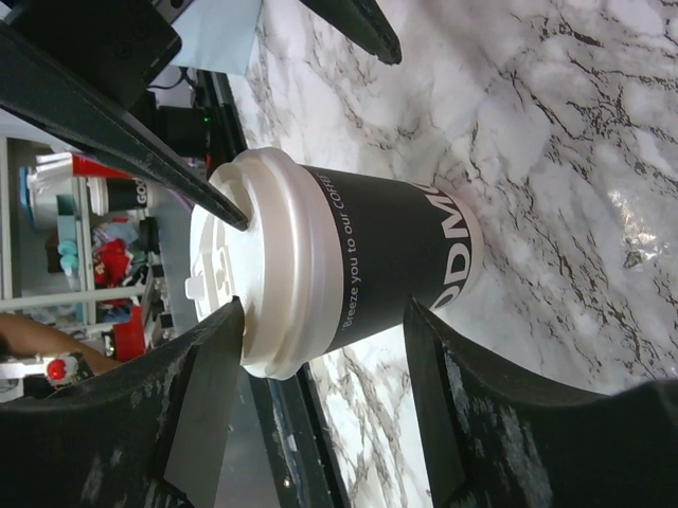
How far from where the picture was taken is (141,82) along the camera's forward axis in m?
0.165

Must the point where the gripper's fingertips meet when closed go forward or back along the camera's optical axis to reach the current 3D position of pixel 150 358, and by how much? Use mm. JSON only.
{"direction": "back", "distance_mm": 55}

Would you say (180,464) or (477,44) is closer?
(180,464)

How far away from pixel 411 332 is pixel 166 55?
0.145 meters

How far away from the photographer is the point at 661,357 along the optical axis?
0.146 metres

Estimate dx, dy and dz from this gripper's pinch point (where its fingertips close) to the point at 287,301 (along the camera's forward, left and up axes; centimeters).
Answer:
(-1.4, 1.1, 0.5)

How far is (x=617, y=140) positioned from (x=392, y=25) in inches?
6.01

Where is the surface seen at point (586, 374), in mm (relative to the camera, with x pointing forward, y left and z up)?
(169, -100, -48)

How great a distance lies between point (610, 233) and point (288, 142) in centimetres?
27.9

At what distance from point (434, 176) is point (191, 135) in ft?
1.246

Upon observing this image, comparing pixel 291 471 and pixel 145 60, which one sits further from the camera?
pixel 291 471

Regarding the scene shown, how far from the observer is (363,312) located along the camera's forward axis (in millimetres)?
155

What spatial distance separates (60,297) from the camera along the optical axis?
2026 mm

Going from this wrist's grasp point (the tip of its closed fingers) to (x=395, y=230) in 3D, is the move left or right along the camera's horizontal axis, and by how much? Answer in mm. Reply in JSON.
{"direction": "right", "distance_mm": 27}

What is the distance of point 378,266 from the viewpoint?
0.512 feet

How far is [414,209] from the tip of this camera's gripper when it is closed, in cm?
6.2

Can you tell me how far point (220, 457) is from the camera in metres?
0.114

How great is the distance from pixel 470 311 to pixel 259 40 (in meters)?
0.343

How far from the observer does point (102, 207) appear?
35.74 inches

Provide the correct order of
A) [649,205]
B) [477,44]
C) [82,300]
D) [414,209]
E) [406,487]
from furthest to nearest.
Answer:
[82,300], [406,487], [477,44], [414,209], [649,205]

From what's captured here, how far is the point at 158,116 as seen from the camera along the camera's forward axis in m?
0.492

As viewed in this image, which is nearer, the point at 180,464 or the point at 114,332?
the point at 180,464

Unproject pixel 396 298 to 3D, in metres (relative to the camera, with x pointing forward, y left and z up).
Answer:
(0.167, -0.022, -0.017)

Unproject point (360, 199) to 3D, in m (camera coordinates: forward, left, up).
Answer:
(0.160, -0.007, 0.022)

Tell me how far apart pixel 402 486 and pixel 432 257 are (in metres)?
0.181

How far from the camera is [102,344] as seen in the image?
43.28 inches

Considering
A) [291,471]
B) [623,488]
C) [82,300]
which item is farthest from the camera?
[82,300]
